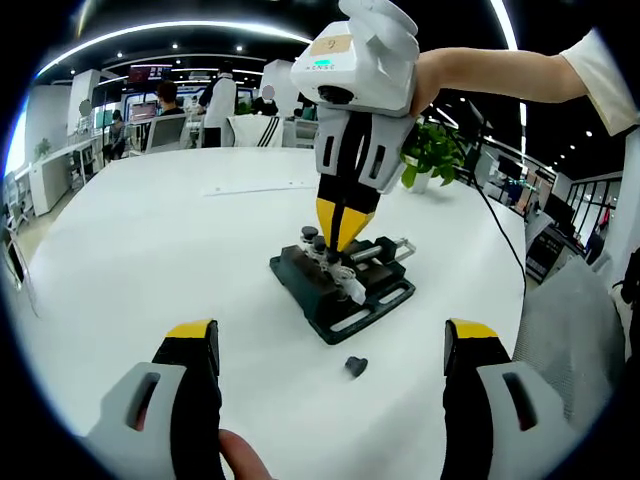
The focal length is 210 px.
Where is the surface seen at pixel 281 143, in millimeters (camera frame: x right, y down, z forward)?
(-254, -497, 1086)

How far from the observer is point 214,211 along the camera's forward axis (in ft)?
1.19

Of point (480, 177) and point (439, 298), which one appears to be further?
point (480, 177)

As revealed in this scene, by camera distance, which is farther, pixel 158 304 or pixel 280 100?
pixel 280 100

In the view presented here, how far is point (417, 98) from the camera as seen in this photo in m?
0.12

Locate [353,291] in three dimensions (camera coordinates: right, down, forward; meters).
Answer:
(0.026, 0.057, 0.200)

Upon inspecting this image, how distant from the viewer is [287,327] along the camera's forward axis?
0.631 feet

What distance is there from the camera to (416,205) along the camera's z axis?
631mm

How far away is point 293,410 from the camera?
0.392 ft

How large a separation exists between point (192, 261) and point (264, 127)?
0.98 meters

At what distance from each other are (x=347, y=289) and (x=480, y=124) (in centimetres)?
225.8

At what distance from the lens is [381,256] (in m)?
0.28

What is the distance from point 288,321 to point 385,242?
16.7 cm

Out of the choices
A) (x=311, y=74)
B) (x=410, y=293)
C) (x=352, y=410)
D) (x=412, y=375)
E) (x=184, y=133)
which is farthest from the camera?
(x=184, y=133)

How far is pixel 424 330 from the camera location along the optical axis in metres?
0.21

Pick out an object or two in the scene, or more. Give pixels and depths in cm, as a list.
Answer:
- potted plant [432,152]: 65.3 cm
- dark metal vise [345,290]: 20.1 cm

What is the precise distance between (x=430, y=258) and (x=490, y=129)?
586.7 cm

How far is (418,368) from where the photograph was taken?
16.7 cm
